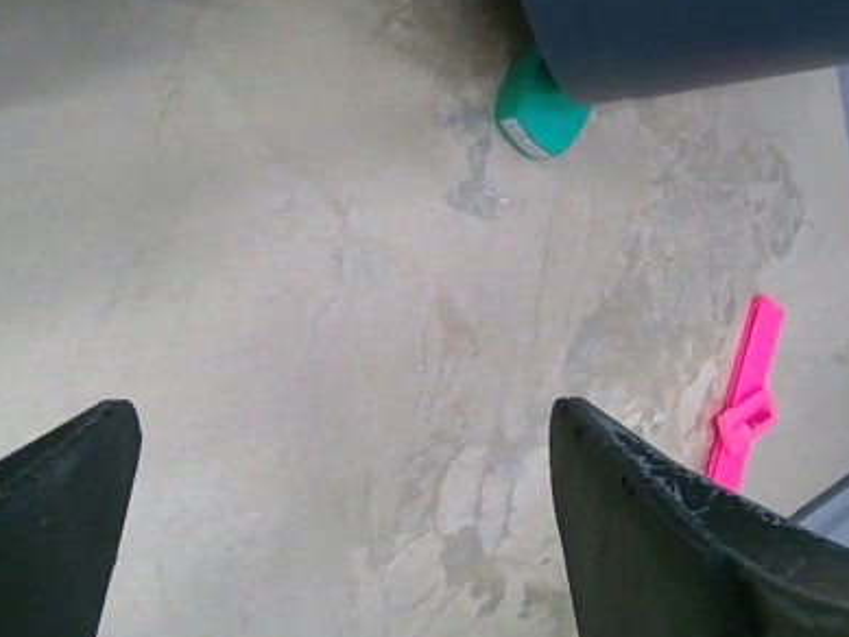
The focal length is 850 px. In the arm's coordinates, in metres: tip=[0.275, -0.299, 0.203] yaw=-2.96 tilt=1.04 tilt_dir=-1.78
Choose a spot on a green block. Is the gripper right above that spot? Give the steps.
Green block: pixel (542, 116)
Going straight down, the gripper lands at: (74, 387)
Offset right in the image ≈ 0.207 m
Offset up in the image ≈ 0.127 m
Image right, in the arm's axes = (cos(yaw), sin(yaw)) = (cos(-2.96), sin(-2.96)) = (-0.984, -0.181)
Image up, in the arm's axes = (-sin(yaw), cos(yaw)) = (0.181, -0.984)
Move = offset right × image right + offset up × image up = 0.207 × (-0.984, -0.181) + 0.127 × (0.181, -0.984) = (-0.181, -0.162) m
Goal = tip + move = (0.275, -0.299) + (-0.181, -0.162) = (0.094, -0.461) m
Length of the move = √((-0.181)² + (-0.162)²) = 0.243 m
Lined up (within 0.02 m)? 0.243 ≥ 0.02, so no
